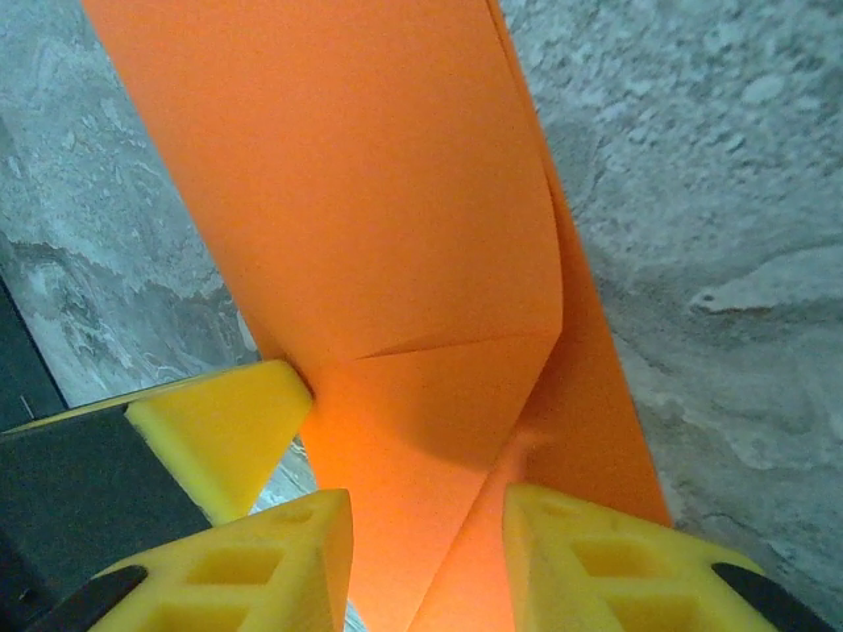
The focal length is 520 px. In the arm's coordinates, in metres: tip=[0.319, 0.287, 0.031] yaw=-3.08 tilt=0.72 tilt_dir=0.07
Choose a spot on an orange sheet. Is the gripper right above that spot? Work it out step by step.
Orange sheet: at (349, 144)
Going straight down, the gripper lands at: (472, 472)
Error right in the picture ≈ -0.026 m
Error up in the picture ≈ 0.061 m
Picture right, in the arm's axes = (cos(yaw), sin(yaw)) = (cos(-3.08), sin(-3.08)) = (-0.998, -0.062)
Picture up, in the arm's axes = (-sin(yaw), cos(yaw)) = (0.062, -0.998)
Move = error right · picture right + error up · picture up = -0.026 · (-0.998, -0.062) + 0.061 · (0.062, -0.998) = (0.030, -0.059) m
Goal = tip + move = (0.319, 0.287) + (0.030, -0.059) = (0.349, 0.228) m
Distance to move = √(0.030² + (-0.059)²) = 0.066 m
Lined up (within 0.02 m)? 0.066 ≥ 0.02, so no
